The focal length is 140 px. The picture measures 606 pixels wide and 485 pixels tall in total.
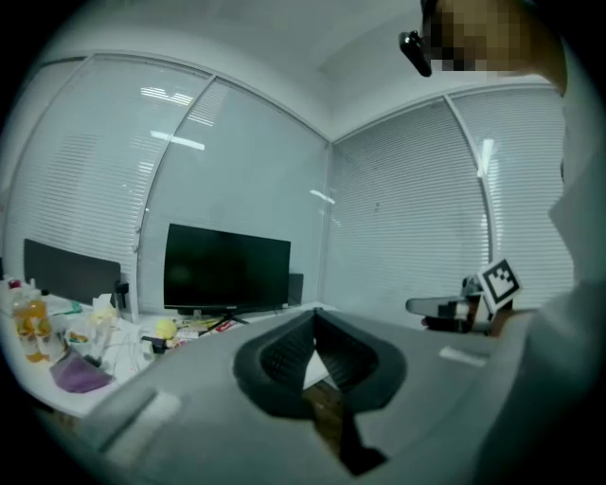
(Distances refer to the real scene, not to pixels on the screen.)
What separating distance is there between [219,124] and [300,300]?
4.211 ft

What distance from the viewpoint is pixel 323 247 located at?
3.899ft

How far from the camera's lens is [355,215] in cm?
102.2

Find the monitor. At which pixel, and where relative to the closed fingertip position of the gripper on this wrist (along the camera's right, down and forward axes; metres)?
(225,269), offset (-0.365, 0.070, 0.464)

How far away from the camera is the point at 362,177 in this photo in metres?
1.004

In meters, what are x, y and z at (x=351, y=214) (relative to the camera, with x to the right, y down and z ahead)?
(0.338, -0.204, 1.044)

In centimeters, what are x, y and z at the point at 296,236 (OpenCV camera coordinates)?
(-7.3, -3.7, 102.6)

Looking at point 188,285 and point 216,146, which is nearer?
point 188,285

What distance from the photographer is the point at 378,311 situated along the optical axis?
2.608ft

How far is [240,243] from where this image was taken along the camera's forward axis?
62.4cm

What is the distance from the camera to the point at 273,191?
89.6cm

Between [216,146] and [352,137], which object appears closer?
[216,146]

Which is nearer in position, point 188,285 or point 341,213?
point 188,285

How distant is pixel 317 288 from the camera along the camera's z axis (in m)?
1.163

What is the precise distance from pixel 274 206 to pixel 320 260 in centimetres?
57.7

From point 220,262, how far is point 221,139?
0.707m

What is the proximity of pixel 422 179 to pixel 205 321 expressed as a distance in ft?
4.556

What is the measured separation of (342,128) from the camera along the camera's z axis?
3.827 feet
